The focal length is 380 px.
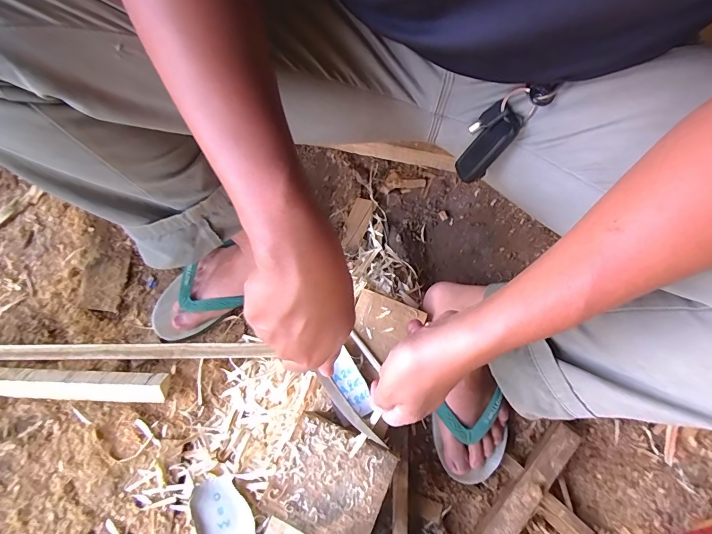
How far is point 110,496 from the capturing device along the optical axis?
48.2 centimetres

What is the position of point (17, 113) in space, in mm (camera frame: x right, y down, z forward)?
(-244, -111, 274)

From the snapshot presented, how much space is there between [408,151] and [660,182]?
0.391 meters

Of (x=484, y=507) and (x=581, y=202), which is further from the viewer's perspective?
(x=484, y=507)

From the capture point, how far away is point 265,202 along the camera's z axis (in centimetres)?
24.2

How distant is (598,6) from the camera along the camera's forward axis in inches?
7.87

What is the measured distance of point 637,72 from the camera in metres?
0.292

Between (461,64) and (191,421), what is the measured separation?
1.704ft

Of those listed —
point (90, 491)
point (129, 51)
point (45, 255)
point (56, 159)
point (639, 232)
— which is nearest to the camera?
point (639, 232)

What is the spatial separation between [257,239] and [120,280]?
460 millimetres

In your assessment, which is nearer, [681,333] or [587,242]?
[587,242]

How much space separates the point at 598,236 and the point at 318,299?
18.6 cm

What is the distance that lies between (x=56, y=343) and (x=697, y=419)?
762mm

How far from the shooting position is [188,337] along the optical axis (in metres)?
0.557

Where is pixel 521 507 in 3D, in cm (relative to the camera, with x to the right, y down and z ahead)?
(19.9, 29.0, 45.6)

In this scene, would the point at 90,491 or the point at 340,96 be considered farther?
the point at 90,491

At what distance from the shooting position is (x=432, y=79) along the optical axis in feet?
1.162

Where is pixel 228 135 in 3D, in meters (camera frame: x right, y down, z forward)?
(-0.079, -0.082, 0.235)

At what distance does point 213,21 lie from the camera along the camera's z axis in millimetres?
223

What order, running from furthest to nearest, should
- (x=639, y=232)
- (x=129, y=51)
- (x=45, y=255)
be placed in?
1. (x=45, y=255)
2. (x=129, y=51)
3. (x=639, y=232)

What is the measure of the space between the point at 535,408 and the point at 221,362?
0.401m

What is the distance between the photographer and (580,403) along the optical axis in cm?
37.0

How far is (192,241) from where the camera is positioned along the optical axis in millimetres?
434
